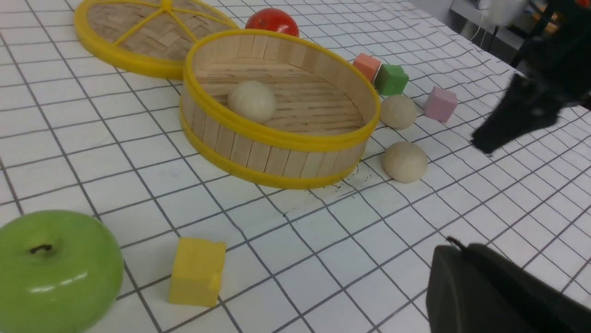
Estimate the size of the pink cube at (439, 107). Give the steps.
True span ≈ 4.6 cm
Opposite edges: (435, 119), (446, 90)
Apparent span = √((446 - 435)² + (119 - 90)²) = 31 px
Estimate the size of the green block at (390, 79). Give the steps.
True span ≈ 5.1 cm
Opposite edges: (383, 95), (398, 65)
Apparent span = √((398 - 383)² + (95 - 65)²) = 34 px
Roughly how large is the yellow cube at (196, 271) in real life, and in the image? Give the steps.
True span ≈ 4.7 cm
Opposite edges: (191, 304), (202, 239)
Apparent span = √((202 - 191)² + (304 - 239)²) = 66 px
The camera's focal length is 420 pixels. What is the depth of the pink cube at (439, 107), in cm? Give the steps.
Depth = focal length · true span / apparent span = 420 · 4.6 / 31 = 62.3 cm
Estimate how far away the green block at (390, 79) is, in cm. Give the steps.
Depth = focal length · true span / apparent span = 420 · 5.1 / 34 = 63.0 cm
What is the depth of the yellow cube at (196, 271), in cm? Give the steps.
Depth = focal length · true span / apparent span = 420 · 4.7 / 66 = 29.9 cm
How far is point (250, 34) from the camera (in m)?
0.53
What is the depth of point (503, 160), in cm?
59.7
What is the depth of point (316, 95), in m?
0.53
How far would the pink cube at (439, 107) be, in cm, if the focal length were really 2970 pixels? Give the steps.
Depth = focal length · true span / apparent span = 2970 · 4.6 / 31 = 440.7 cm
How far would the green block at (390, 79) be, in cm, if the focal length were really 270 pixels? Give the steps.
Depth = focal length · true span / apparent span = 270 · 5.1 / 34 = 40.5 cm
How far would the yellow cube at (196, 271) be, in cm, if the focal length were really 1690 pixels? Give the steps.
Depth = focal length · true span / apparent span = 1690 · 4.7 / 66 = 120.3 cm
